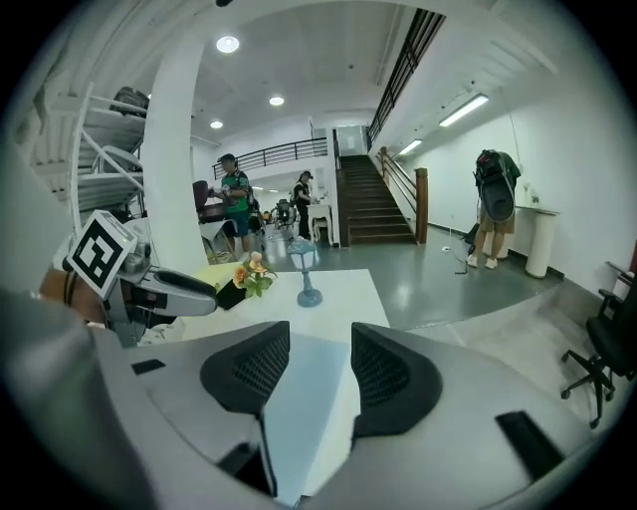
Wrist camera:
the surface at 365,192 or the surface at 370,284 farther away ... The surface at 365,192.
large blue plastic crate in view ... N.
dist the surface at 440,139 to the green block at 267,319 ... Can't see any green block.
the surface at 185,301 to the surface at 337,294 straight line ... 0.38 meters.
